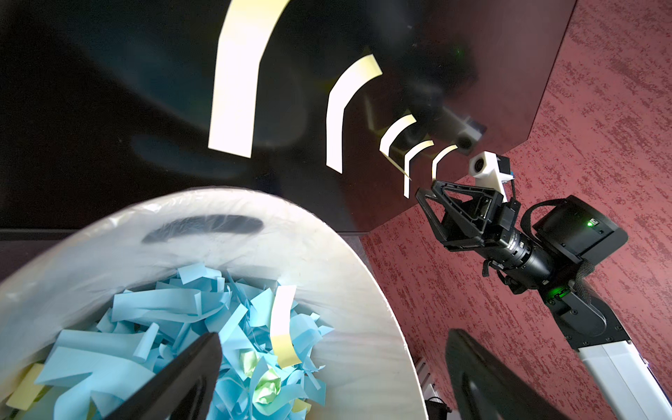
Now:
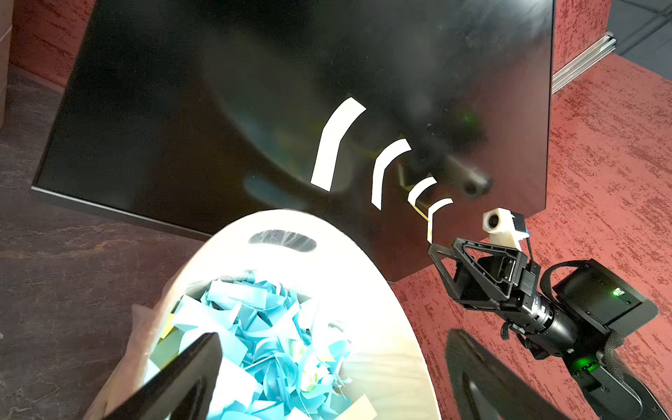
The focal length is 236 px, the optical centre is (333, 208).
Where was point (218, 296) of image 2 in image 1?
[130, 313]
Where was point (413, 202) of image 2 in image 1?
[386, 150]
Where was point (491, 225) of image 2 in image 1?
[477, 169]
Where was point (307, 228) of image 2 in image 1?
[242, 206]
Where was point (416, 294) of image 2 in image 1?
[390, 236]
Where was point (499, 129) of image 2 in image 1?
[507, 33]
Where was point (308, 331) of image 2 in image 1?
[264, 329]
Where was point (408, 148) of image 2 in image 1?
[379, 72]
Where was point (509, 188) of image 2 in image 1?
[499, 121]
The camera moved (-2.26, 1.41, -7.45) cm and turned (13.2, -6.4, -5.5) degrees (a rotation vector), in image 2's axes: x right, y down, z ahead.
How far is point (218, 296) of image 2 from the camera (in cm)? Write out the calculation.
In image 1: (130, 313)
Lens distortion: small
With the camera's turn undone = (130, 313) rotated by (-13.2, 6.4, 5.5) degrees = (139, 352)
Disparity in x = 139 − 218 = -79 px
Pixels from centre = 139 − 333 = -194 px
Depth = (focal length × move right − pixels from centre × move ahead) / disparity = (236 × (-2.26) − (-194) × (-7.45)) / (-79) = (-533.36 − 1445.3) / (-79) = -1978.66 / (-79) = 25.0 cm
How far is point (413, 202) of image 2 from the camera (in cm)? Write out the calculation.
In image 1: (386, 150)
Lens distortion: small
With the camera's turn undone = (386, 150) rotated by (-13.2, 6.4, 5.5) degrees = (416, 211)
Disparity in y = 211 − 202 = 9 px, too small to triangulate
Depth ≈ 31.9 cm
